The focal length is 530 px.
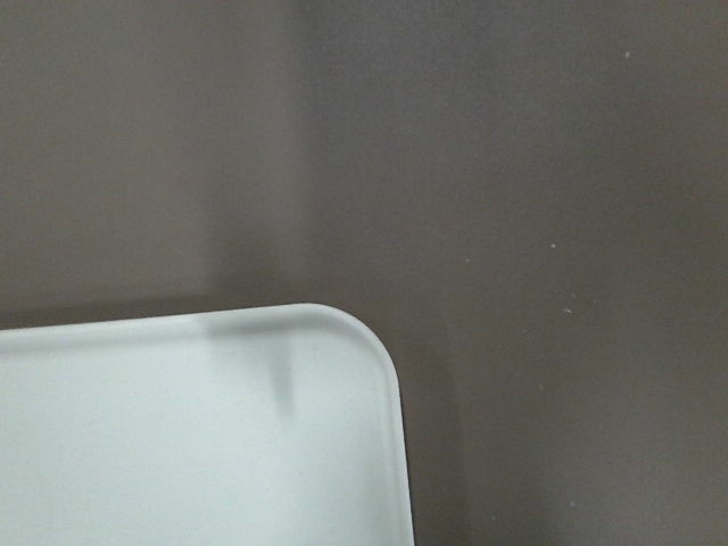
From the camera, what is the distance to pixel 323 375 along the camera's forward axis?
0.21 metres

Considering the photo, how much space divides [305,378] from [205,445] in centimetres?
5.2

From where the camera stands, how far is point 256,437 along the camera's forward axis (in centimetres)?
21.7

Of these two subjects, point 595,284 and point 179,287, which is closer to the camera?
point 595,284

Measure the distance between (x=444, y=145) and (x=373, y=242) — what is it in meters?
0.05

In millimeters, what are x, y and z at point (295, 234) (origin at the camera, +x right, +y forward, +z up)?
(-28, 213, 15)

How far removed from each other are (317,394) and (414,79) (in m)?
0.13

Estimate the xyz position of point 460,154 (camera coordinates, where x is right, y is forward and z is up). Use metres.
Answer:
(0.036, 0.203, 0.045)

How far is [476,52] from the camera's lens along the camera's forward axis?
0.657 ft

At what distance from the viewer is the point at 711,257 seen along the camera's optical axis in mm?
192

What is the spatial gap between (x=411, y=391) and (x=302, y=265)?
6.7 centimetres

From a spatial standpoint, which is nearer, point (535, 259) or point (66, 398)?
point (535, 259)

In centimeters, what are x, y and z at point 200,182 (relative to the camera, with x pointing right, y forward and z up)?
(-6.8, 21.7, 3.7)

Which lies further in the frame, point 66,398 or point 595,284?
point 66,398

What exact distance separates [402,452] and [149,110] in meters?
0.17

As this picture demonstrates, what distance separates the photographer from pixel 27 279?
0.756ft

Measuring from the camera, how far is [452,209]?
204mm

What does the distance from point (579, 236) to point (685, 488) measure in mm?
103

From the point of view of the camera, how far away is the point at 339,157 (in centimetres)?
20.9

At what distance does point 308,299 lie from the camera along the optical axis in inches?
8.40

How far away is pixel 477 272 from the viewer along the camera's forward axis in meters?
0.20
